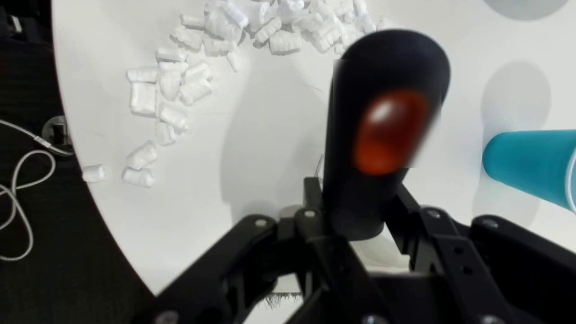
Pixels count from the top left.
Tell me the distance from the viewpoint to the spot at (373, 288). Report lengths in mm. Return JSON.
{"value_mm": 79}
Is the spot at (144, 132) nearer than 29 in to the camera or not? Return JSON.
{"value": true}
